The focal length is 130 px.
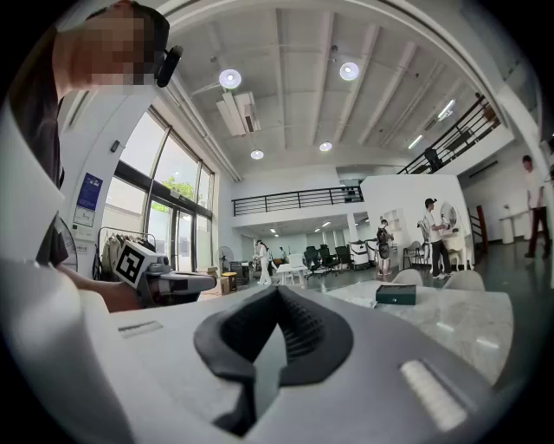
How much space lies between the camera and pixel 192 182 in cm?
378.6

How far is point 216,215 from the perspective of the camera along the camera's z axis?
4.68 meters

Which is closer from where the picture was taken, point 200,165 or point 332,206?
point 200,165

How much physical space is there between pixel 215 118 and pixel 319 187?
535.0 cm

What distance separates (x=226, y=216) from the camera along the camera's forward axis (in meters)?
5.33

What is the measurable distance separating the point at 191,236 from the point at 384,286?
4.33 metres

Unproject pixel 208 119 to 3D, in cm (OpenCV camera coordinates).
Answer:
(-260.1, -377.4, 379.6)

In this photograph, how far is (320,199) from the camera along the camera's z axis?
19.192ft

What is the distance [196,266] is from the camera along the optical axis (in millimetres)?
3388

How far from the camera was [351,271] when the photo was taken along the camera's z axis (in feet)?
14.28

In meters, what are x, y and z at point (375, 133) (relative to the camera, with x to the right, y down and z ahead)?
(5.080, -4.500, 5.100)

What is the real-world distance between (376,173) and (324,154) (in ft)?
11.94

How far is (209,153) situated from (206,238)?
3081mm

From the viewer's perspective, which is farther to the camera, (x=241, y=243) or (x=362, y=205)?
(x=241, y=243)

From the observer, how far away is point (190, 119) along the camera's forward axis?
2701 mm

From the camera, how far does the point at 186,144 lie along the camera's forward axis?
3.28 metres

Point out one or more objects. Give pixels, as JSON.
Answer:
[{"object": "green box", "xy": [396, 294]}]

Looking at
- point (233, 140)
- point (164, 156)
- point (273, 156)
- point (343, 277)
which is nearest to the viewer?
point (164, 156)
